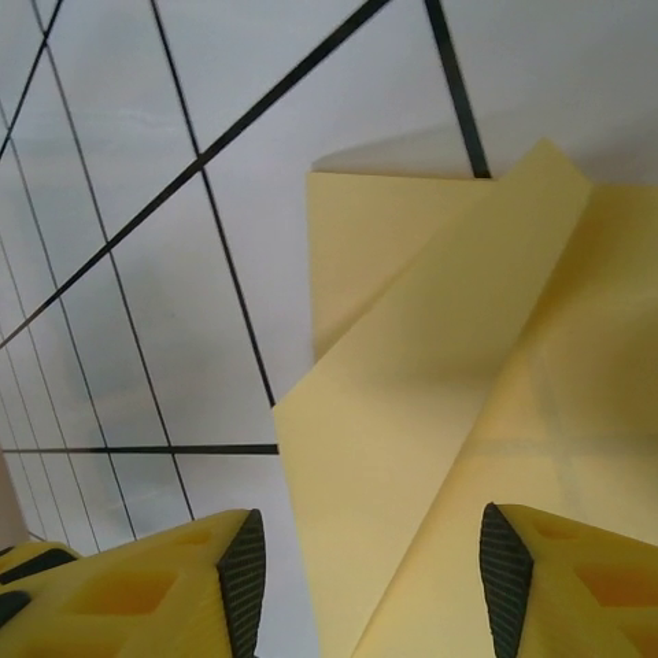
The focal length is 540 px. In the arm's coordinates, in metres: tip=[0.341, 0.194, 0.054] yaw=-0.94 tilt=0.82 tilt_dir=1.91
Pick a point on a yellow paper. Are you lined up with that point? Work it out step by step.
Yellow paper: at (372, 428)
Where the gripper would land, going straight down: (502, 456)
Gap right in the image ~ -0.039 m
Gap up in the image ~ -0.004 m
Image right, in the arm's axes = (cos(yaw), sin(yaw)) = (cos(-0.94), sin(-0.94)) = (0.590, -0.808)
Image up, in the arm's axes = (-sin(yaw), cos(yaw)) = (0.808, 0.590)
Move = gap right * image right + gap up * image up = -0.039 * (0.590, -0.808) + (-0.004) * (0.808, 0.590) = (-0.026, 0.029) m
New position = tip + move = (0.341, 0.194) + (-0.026, 0.029) = (0.315, 0.223) m
Length of the move = sqrt((-0.026)**2 + 0.029**2) = 0.039 m
Lined up (within 0.02 m)? 0.039 >= 0.02, so no
